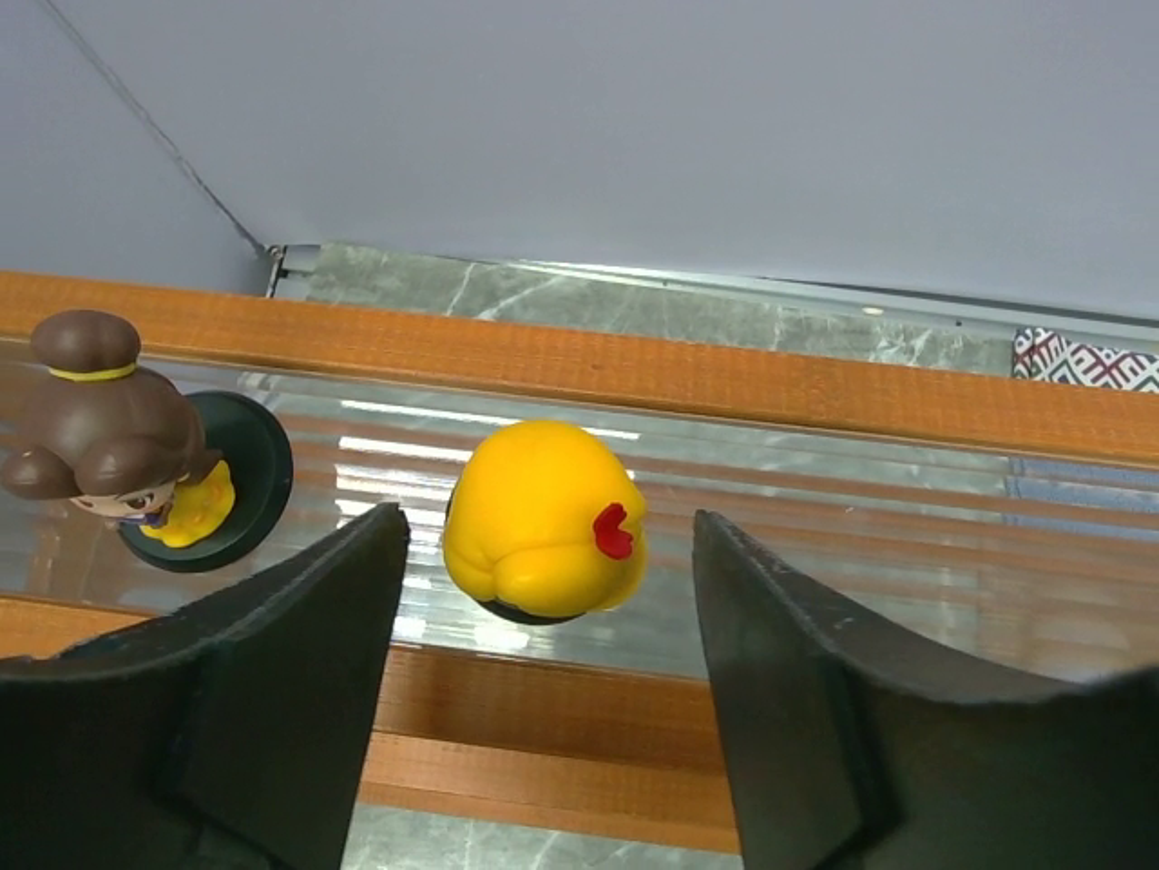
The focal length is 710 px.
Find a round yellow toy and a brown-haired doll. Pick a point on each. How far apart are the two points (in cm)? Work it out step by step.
Round yellow toy: pixel (540, 544), depth: about 11.5 cm
Brown-haired doll: pixel (109, 444), depth: about 12.8 cm
Offset across the image: about 8.1 cm
Depth offset = 12.8 - 11.5 = 1.3 cm
Distance = sqrt(offset across the image^2 + depth offset^2) = sqrt(8.1^2 + 1.3^2) = 8.2 cm
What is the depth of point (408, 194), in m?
0.46
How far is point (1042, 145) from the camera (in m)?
0.36
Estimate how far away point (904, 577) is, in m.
0.19
